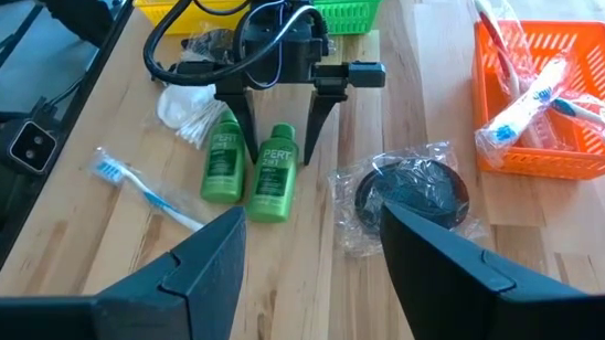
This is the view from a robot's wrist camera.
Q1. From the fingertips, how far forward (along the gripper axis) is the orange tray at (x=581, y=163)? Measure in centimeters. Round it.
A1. ~16 cm

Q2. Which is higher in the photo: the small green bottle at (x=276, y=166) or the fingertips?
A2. The small green bottle at (x=276, y=166)

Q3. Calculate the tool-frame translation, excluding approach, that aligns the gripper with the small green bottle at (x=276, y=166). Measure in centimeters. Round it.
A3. Left: 2 cm; down: 7 cm

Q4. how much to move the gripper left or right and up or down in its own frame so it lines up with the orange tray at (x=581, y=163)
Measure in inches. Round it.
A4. Right: 9 in; down: 2 in

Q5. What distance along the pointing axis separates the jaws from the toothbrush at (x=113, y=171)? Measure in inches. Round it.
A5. ~9 in

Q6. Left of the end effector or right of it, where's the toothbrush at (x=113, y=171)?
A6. Left

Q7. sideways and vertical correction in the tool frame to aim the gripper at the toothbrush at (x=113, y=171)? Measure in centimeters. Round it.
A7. Left: 19 cm; down: 9 cm

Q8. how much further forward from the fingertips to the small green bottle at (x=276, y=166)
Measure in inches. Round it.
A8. ~8 in

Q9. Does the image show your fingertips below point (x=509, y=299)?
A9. No

